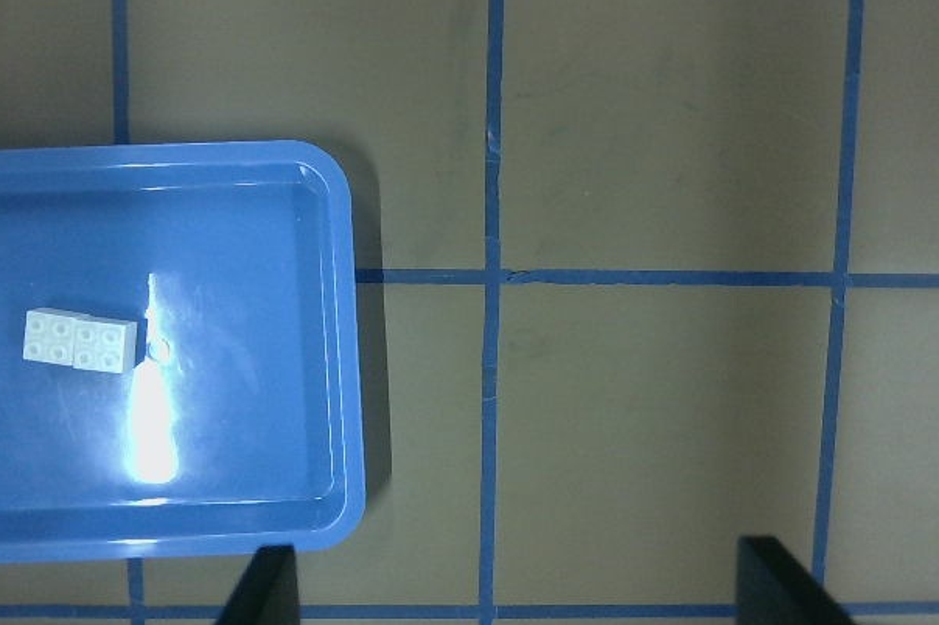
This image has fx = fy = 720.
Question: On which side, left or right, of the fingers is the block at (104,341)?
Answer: left

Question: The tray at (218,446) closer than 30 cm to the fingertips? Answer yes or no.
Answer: no

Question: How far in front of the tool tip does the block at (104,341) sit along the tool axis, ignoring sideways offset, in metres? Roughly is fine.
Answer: 0.31 m

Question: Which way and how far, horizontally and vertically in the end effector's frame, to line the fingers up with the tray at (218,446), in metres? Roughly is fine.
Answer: left: 0.18 m, down: 0.08 m

